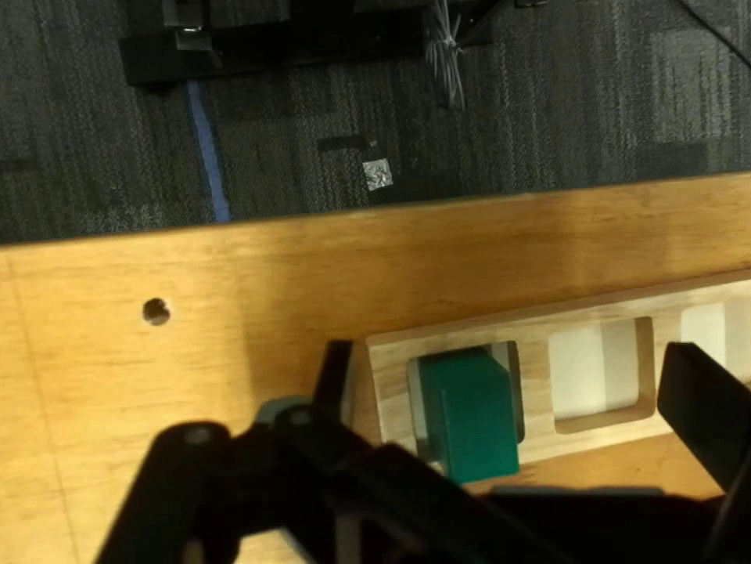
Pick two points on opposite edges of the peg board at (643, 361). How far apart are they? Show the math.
Actual size ≈ 5.5 cm
Edge pixels: (631, 290), (656, 434)
Size in the image = √((656 − 631)² + (434 − 290)²) = 146 px
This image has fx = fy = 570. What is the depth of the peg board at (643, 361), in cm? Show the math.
Depth = focal length × actual size / size in the image = 570 × 5.5 / 146 = 21.5 cm
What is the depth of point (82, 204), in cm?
98.6
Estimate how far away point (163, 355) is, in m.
0.193
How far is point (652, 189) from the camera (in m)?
0.210
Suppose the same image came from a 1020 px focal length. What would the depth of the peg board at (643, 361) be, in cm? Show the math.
Depth = focal length × actual size / size in the image = 1020 × 5.5 / 146 = 38.4 cm
